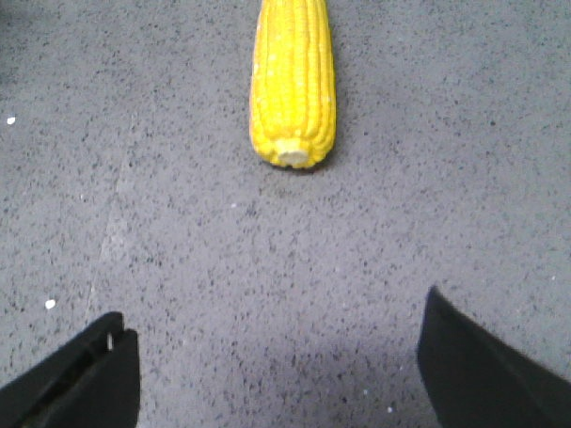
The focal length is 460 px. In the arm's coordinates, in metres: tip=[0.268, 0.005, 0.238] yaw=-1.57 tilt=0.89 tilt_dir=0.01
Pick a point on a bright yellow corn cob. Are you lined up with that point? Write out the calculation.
Bright yellow corn cob: at (293, 81)
Where the gripper would land if lowered straight down: (284, 414)
Error right in the image ≈ 0.011 m
Error up in the image ≈ 0.169 m
Image right, in the arm's axes = (cos(yaw), sin(yaw)) = (cos(-1.57), sin(-1.57)) = (0.001, -1.000)
Image up, in the arm's axes = (-sin(yaw), cos(yaw)) = (1.000, 0.001)
Move = error right * image right + error up * image up = 0.011 * (0.001, -1.000) + 0.169 * (1.000, 0.001) = (0.169, -0.011) m
Goal = tip + move = (0.268, 0.005) + (0.169, -0.011) = (0.437, -0.006) m
Distance to move = sqrt(0.169^2 + (-0.011)^2) = 0.169 m
Lined up (within 0.02 m)? 0.169 >= 0.02, so no
